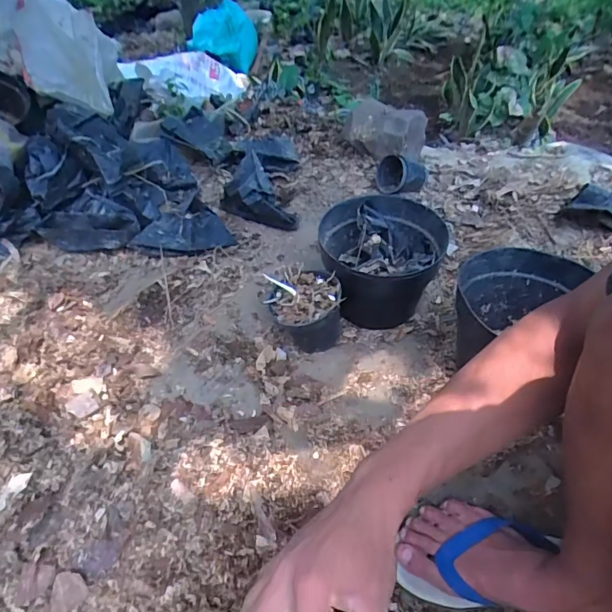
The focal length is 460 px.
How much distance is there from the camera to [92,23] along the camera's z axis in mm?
1338

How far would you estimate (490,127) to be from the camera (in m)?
1.825

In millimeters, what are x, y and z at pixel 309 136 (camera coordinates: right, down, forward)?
(10, -536, 1445)

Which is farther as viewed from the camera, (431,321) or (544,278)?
(431,321)

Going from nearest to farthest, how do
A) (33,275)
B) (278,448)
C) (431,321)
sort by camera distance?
(278,448) → (431,321) → (33,275)

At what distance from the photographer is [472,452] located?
1.289 feet

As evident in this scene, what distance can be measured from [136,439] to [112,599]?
0.634 ft

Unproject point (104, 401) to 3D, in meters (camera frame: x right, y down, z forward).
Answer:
(-0.294, 0.140, 0.666)

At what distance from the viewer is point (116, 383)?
697mm

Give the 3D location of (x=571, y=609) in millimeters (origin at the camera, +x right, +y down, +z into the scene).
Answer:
(251, 288, 432)

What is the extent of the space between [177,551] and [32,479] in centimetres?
18.9

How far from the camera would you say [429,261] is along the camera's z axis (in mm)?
750

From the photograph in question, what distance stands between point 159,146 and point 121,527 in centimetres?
99.9

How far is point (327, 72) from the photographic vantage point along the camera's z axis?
2.464 metres

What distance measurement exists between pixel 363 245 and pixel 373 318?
5.19 inches

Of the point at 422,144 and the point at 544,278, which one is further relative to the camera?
the point at 422,144

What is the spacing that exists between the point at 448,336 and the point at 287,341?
0.925ft

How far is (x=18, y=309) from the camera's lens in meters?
0.850

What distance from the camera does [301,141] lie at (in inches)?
56.20

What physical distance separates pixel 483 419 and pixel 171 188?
103.4 cm

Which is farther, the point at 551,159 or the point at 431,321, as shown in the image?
the point at 551,159

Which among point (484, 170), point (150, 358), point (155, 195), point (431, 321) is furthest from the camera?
point (484, 170)

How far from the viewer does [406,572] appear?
1.738ft
